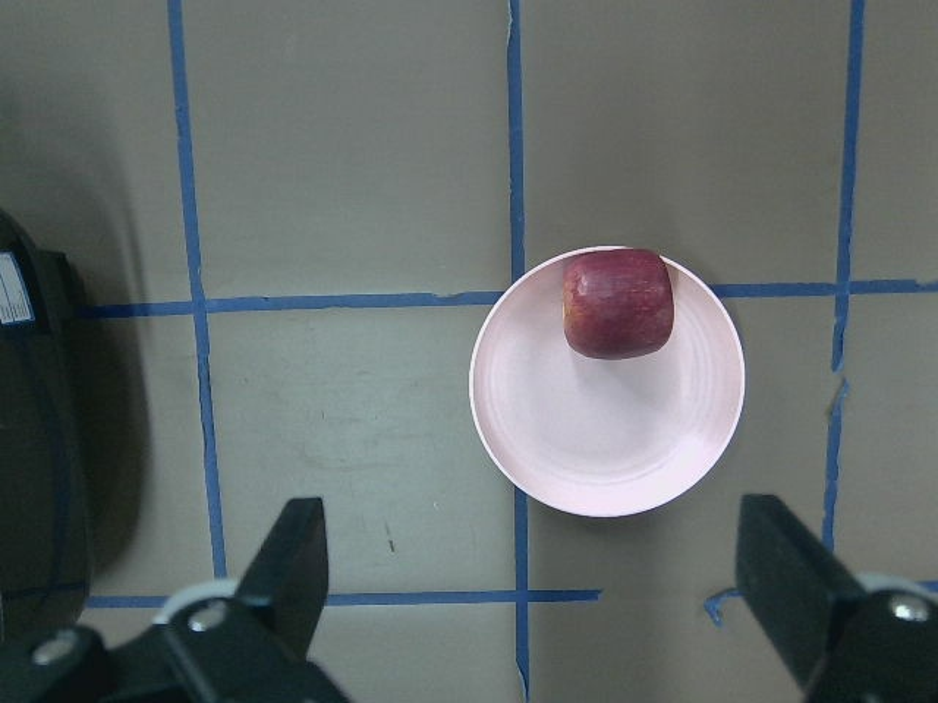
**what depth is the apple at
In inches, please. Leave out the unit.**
17.1

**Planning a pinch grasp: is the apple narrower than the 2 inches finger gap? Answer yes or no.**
No.

